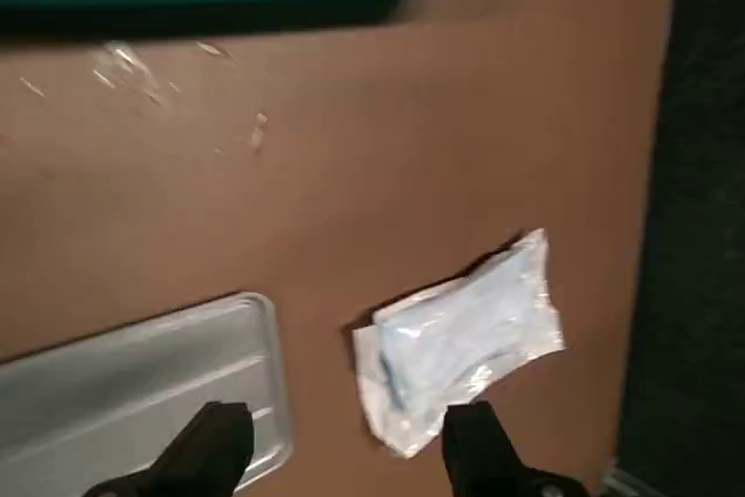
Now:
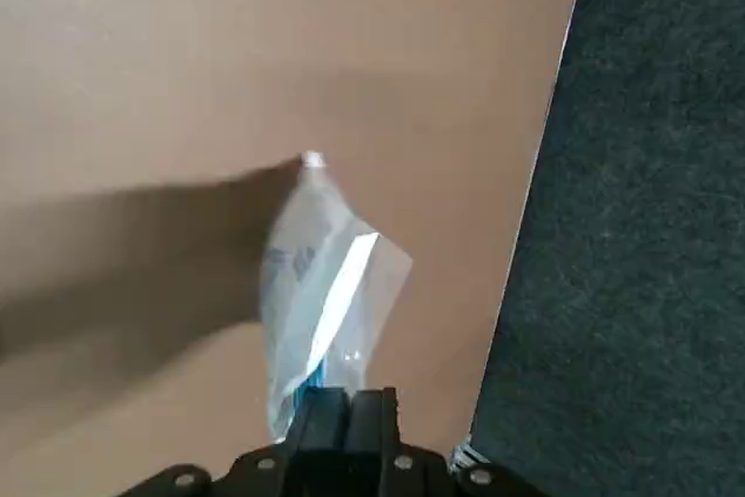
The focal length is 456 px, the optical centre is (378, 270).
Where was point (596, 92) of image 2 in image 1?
[708, 120]
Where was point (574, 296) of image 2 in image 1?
[716, 311]
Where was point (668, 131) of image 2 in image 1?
out of view
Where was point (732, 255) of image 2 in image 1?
out of view
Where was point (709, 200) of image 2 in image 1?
out of view
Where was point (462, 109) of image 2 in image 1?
[583, 174]
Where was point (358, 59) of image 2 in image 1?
[502, 168]
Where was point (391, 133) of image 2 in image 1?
[530, 212]
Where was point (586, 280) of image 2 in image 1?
[727, 295]
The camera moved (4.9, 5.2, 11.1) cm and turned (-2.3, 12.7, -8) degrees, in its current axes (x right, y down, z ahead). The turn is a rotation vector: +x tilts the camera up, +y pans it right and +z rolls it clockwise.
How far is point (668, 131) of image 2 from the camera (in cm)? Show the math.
Same point in image 1: out of view, so can't triangulate
Depth ~ 52.5 cm
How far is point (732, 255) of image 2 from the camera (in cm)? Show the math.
Same point in image 1: out of view, so can't triangulate
Depth ~ 50.8 cm
